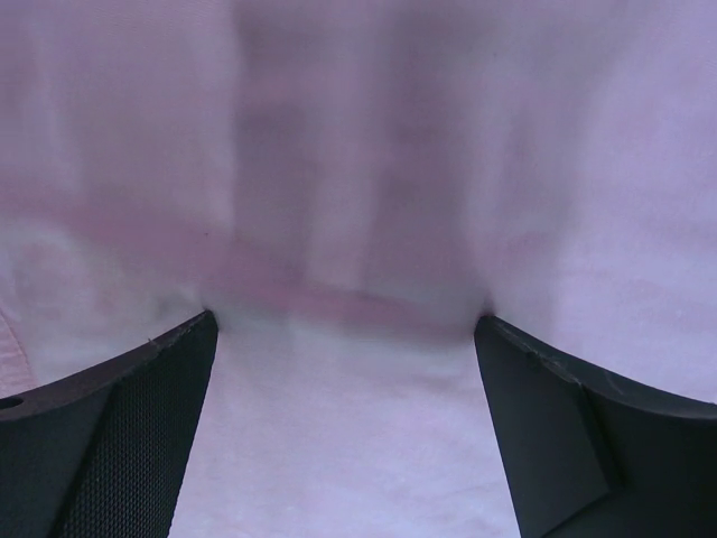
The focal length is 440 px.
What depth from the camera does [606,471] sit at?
0.075 metres

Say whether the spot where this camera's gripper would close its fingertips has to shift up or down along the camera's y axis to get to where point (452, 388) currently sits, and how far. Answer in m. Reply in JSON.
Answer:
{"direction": "down", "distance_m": 0.025}

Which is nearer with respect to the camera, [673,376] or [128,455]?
[128,455]

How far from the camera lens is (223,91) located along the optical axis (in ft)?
0.407

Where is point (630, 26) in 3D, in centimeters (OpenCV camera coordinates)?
(7.4, -6.7, 11.9)

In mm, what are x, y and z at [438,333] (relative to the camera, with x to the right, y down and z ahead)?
(28, 22, 155)

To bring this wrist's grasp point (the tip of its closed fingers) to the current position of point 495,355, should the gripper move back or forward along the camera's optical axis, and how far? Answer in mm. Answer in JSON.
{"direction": "back", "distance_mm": 19}

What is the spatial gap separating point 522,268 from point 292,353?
0.084 meters

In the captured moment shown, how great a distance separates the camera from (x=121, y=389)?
0.086m

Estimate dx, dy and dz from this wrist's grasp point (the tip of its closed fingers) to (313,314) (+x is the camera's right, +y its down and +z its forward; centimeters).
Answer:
(-1.3, -0.4, 0.2)

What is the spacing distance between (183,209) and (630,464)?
129 mm

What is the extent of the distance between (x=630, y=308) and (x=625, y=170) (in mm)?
49

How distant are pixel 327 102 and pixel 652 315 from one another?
13.2cm

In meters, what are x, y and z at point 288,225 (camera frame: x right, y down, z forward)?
(-0.022, -0.014, 0.139)

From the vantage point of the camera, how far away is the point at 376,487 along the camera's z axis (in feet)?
0.596

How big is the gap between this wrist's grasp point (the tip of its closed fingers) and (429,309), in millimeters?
28

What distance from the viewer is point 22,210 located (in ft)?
0.446

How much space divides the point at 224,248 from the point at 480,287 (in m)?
0.085

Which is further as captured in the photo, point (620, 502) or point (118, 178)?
point (118, 178)

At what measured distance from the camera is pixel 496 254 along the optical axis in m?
0.144

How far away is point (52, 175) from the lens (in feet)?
0.433

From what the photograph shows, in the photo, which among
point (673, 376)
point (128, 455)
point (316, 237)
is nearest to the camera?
point (128, 455)

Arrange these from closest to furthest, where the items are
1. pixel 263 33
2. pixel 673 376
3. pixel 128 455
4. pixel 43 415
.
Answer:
pixel 43 415 → pixel 128 455 → pixel 263 33 → pixel 673 376

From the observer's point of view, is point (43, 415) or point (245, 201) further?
point (245, 201)

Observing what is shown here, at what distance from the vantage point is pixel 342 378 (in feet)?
0.529

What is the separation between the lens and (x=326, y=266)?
5.68 inches

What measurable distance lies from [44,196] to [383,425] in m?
0.139
